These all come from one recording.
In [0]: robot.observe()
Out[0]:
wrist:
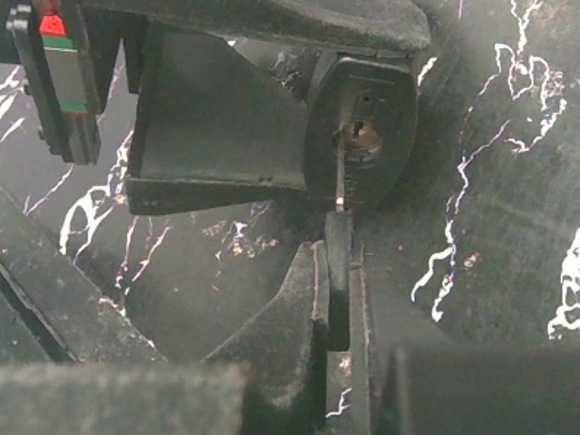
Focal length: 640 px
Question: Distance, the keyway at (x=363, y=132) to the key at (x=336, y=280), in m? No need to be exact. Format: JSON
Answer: {"estimate_m": 0.06}

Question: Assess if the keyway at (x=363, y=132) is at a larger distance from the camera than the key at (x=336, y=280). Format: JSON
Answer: {"estimate": true}

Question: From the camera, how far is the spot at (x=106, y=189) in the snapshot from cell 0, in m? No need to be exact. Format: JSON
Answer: {"estimate_m": 0.30}

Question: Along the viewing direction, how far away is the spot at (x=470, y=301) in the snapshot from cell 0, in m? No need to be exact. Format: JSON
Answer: {"estimate_m": 0.18}

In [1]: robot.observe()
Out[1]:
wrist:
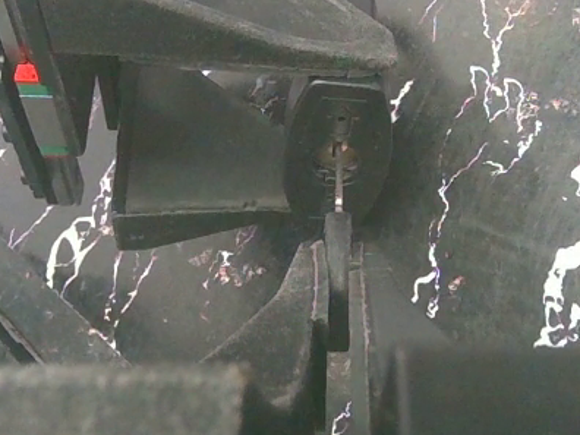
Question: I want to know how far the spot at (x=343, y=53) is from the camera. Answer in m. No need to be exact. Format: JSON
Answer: {"estimate_m": 0.15}

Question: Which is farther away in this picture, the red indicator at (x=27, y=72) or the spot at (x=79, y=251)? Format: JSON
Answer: {"estimate": "spot at (x=79, y=251)"}

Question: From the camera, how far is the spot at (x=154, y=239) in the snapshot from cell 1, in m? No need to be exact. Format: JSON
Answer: {"estimate_m": 0.21}

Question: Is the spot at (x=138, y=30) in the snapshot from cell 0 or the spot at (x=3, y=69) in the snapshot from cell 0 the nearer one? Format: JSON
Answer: {"estimate": "spot at (x=138, y=30) in the snapshot from cell 0"}

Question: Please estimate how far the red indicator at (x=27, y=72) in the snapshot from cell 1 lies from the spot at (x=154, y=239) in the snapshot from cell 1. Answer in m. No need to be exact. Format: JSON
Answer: {"estimate_m": 0.07}

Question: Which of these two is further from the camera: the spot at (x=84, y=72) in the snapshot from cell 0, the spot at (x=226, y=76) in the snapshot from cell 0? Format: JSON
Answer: {"estimate": "spot at (x=226, y=76) in the snapshot from cell 0"}

